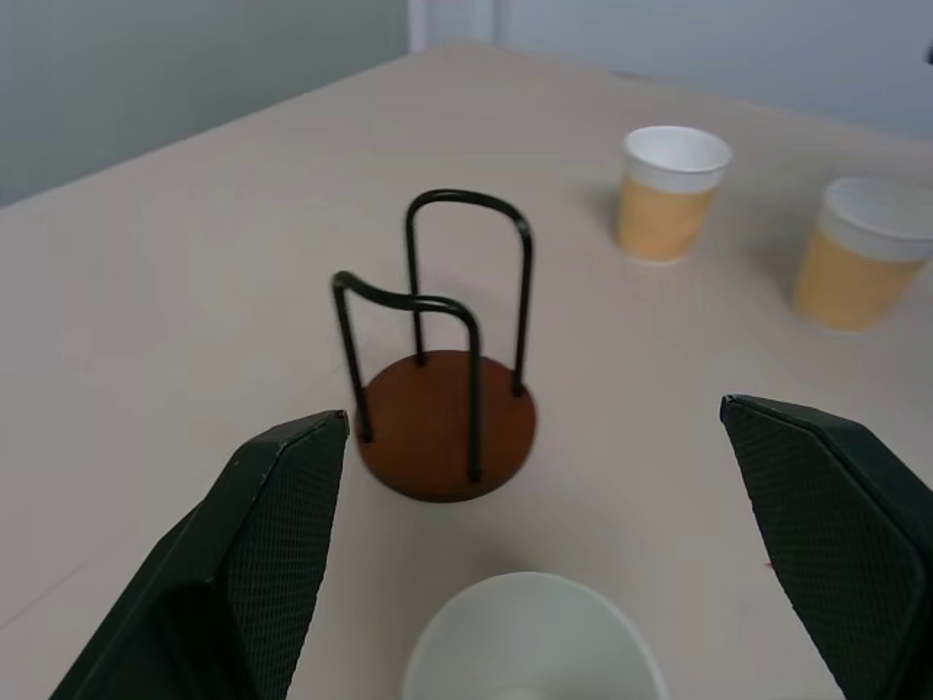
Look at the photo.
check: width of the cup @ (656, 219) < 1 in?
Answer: No.
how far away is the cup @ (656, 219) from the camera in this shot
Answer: Approximately 15.8 in.
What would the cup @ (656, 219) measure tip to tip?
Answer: Approximately 3.9 in.
